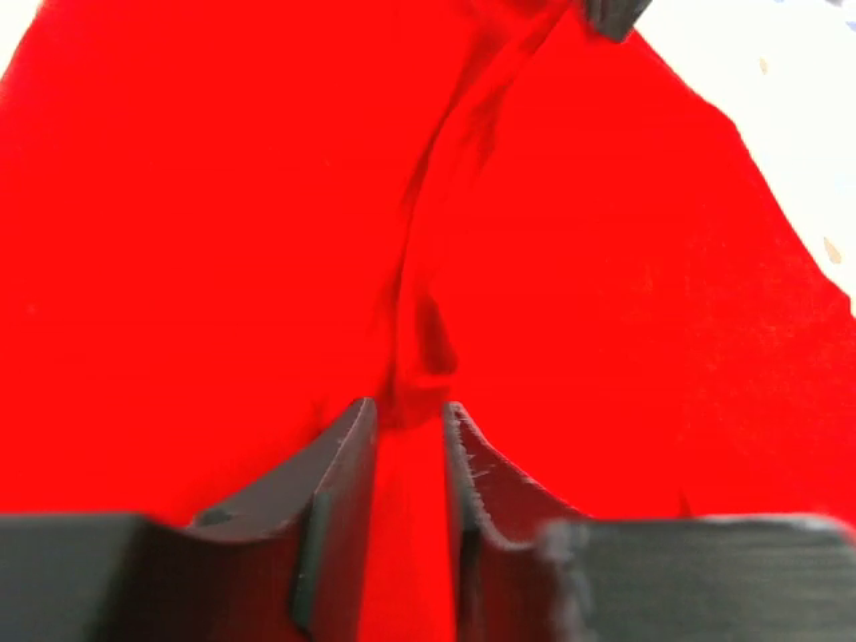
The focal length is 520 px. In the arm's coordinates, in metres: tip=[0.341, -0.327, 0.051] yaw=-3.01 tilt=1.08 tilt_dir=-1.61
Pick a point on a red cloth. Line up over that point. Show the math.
Red cloth: at (281, 210)
Where the gripper would land: (380, 415)
Gap right in the picture ≈ -0.037 m
Gap up in the picture ≈ 0.070 m
Picture right, in the arm's axes = (cos(yaw), sin(yaw)) = (cos(-3.01), sin(-3.01)) = (-0.991, -0.131)
Picture up, in the arm's axes = (-sin(yaw), cos(yaw)) = (0.131, -0.991)
Move = gap right * picture right + gap up * picture up = -0.037 * (-0.991, -0.131) + 0.070 * (0.131, -0.991) = (0.046, -0.065) m
New position = tip + move = (0.341, -0.327) + (0.046, -0.065) = (0.387, -0.392) m
Distance to move = sqrt(0.046^2 + (-0.065)^2) = 0.080 m
Already lined up (within 0.02 m)? 0.080 >= 0.02, so no
